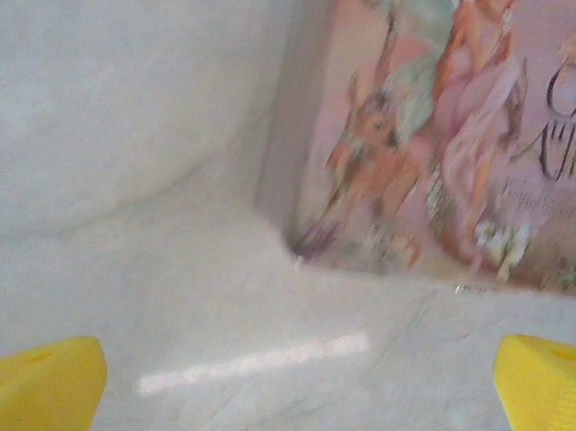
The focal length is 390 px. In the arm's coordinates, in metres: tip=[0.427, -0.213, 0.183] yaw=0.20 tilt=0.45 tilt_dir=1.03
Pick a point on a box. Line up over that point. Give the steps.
Box: at (451, 119)
Where the gripper would land: (217, 236)
Error right in the image ≈ 0.100 m
Error up in the image ≈ 0.064 m
Image right, in the arm's axes = (cos(yaw), sin(yaw)) = (cos(0.20), sin(0.20)) = (0.980, 0.199)
Image up, in the arm's axes = (-sin(yaw), cos(yaw)) = (-0.199, 0.980)
Move = error right * image right + error up * image up = 0.100 * (0.980, 0.199) + 0.064 * (-0.199, 0.980) = (0.085, 0.083) m
New position = tip + move = (0.427, -0.213) + (0.085, 0.083) = (0.512, -0.130) m
Distance to move = sqrt(0.085^2 + 0.083^2) = 0.119 m
Lined up already (within 0.02 m)? 0.119 >= 0.02, so no
